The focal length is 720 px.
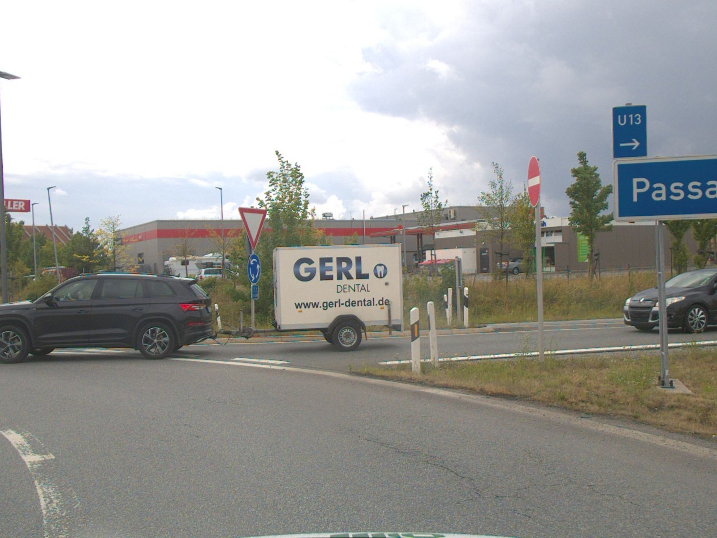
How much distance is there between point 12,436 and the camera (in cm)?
684

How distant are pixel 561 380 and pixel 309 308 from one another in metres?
6.43

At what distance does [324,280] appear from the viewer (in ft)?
48.7

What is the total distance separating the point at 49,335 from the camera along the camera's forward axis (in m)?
14.0

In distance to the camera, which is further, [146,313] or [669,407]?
[146,313]

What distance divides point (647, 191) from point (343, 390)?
4579 millimetres

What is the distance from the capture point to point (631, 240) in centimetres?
6611

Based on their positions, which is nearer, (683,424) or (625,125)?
(683,424)

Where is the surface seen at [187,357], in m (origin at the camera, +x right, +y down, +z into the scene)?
(-3.41, 1.67, 14.33)

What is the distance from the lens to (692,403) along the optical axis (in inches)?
318

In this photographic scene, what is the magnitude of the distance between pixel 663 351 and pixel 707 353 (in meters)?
1.03

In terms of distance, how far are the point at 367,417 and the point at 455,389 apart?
2237mm

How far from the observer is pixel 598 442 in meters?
6.38

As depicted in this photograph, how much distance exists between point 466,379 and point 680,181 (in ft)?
11.9

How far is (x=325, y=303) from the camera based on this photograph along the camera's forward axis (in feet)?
48.5

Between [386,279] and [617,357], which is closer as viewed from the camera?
[617,357]

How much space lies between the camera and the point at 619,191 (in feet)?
30.4

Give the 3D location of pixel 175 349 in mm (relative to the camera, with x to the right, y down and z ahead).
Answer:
(-3619, 1522, 14286)

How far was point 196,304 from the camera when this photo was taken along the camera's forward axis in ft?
46.8

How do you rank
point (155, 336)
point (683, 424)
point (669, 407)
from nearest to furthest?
point (683, 424)
point (669, 407)
point (155, 336)

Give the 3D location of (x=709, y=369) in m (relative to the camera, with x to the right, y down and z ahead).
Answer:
(5.03, 1.37, 10.47)

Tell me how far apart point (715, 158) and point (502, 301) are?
21.8m

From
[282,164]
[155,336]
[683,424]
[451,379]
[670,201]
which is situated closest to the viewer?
[683,424]
